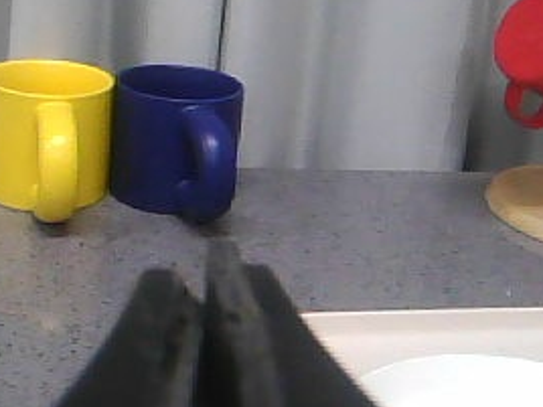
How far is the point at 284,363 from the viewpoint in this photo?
92 millimetres

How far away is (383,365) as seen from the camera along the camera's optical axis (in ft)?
1.674

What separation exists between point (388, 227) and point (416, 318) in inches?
5.64

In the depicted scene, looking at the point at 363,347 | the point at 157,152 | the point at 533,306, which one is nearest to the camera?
the point at 363,347

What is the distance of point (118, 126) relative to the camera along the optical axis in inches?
25.67

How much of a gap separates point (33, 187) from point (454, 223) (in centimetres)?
28.8

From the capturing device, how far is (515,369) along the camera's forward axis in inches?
19.13

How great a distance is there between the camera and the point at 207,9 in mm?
695

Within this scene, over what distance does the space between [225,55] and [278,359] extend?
2.070 ft

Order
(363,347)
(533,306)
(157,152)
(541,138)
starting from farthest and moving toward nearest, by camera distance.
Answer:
(541,138), (157,152), (533,306), (363,347)

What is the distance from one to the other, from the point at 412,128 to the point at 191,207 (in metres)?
0.223

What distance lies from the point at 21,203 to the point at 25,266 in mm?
82

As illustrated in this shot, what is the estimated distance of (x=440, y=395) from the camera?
474 mm

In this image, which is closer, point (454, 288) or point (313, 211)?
point (454, 288)

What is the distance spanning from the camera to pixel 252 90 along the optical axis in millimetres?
721

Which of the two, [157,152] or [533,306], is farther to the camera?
[157,152]

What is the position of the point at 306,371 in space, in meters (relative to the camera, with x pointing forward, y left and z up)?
(0.090, -0.003, -0.015)

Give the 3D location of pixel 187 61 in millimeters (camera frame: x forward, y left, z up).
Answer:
(705, 60, 102)

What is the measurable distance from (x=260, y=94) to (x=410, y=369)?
0.308 metres

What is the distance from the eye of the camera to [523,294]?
0.609 meters

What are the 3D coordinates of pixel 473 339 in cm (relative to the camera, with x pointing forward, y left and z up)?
(54.7, -10.6, -7.1)

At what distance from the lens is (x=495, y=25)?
76.2cm
